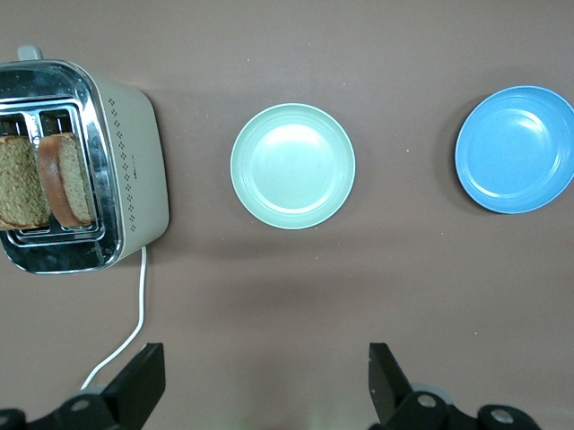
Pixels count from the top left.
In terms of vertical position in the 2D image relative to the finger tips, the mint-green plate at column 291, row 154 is further up.
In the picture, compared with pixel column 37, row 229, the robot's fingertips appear lower.
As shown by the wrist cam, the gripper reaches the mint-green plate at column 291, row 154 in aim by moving up.
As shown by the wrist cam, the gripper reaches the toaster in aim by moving up.
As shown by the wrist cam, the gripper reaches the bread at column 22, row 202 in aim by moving up.
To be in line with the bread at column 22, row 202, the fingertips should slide 30.1 cm left.
